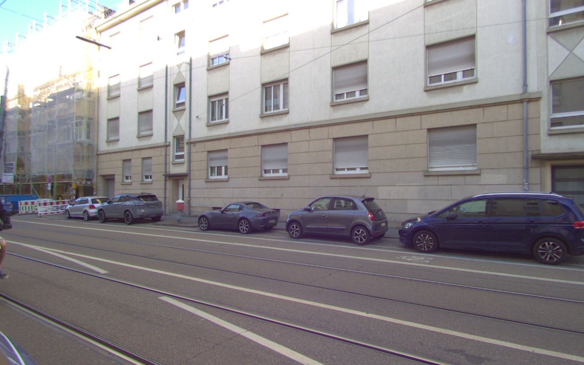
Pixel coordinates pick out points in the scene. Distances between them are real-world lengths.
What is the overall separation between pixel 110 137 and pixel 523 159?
26.8 meters

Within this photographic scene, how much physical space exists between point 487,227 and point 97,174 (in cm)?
2755

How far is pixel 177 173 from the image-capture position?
21690mm

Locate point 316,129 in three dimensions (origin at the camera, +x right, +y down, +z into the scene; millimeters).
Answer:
(1149, -2443, 16074)

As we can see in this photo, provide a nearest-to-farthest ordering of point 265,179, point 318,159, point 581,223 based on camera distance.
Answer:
1. point 581,223
2. point 318,159
3. point 265,179

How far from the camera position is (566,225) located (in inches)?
308

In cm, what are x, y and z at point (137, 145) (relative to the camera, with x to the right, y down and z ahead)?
(-1101, -253, 2415)

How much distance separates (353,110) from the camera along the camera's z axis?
49.5 ft

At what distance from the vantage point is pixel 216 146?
19671 millimetres

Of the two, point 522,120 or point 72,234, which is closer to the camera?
point 522,120

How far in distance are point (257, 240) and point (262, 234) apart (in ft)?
6.09

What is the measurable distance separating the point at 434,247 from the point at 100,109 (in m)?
27.3

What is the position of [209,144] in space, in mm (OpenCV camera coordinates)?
(-4898, -2157, 20040)

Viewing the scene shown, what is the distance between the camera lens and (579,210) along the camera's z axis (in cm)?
784

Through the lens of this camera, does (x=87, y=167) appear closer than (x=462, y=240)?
No

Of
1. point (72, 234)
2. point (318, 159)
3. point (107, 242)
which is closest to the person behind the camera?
point (107, 242)

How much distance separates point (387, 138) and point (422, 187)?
2.42 m

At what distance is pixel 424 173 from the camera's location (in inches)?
525

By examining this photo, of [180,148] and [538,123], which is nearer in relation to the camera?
[538,123]

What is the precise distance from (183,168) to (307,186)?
913 cm

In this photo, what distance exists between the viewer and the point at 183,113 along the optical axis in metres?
21.5

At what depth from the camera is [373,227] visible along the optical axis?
421 inches

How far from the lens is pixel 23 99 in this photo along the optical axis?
3500 centimetres
